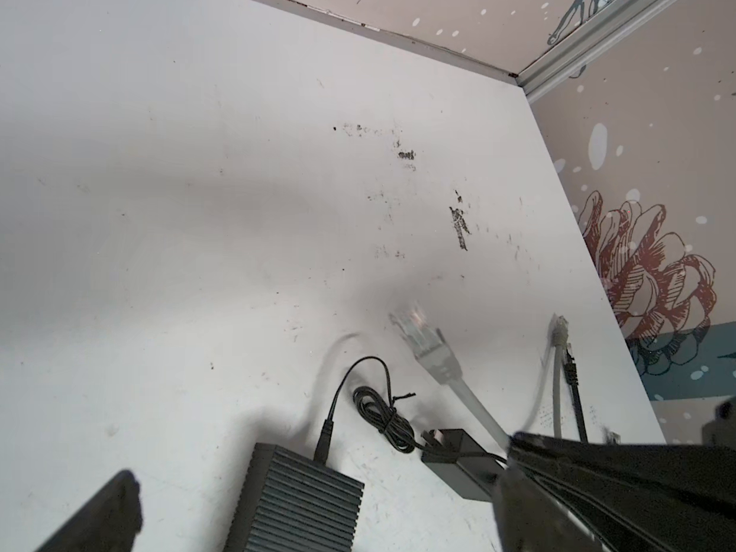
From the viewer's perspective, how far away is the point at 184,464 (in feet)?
0.70

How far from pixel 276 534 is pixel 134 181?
0.21 meters

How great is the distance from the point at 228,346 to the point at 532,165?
522 mm

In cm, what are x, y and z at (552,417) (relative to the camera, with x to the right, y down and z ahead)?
(18.6, 13.5, 44.8)

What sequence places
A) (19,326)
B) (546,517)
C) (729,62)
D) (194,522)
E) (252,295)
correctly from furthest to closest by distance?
(729,62) → (252,295) → (194,522) → (19,326) → (546,517)

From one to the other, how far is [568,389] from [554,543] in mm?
451

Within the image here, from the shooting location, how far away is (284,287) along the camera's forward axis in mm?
286

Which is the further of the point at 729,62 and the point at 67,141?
the point at 729,62

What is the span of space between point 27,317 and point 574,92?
77.6 cm

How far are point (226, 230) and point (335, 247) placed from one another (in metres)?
0.09

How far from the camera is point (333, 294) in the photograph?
12.30 inches

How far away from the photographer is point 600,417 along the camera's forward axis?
506 millimetres

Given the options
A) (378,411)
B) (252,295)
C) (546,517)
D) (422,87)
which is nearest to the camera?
(546,517)

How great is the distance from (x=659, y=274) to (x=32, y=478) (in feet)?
2.44

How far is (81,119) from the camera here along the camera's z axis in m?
0.23

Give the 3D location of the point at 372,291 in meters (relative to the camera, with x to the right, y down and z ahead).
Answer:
(0.001, 0.012, 0.339)

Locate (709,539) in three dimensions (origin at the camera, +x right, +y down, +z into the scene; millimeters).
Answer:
(122, 89, 168)

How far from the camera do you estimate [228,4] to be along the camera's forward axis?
33.0 cm

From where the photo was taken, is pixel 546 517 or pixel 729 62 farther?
pixel 729 62

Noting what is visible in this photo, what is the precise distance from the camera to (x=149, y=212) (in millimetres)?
237

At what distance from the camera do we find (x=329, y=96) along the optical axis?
378 mm

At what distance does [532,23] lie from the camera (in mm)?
609

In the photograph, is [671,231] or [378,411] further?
[671,231]
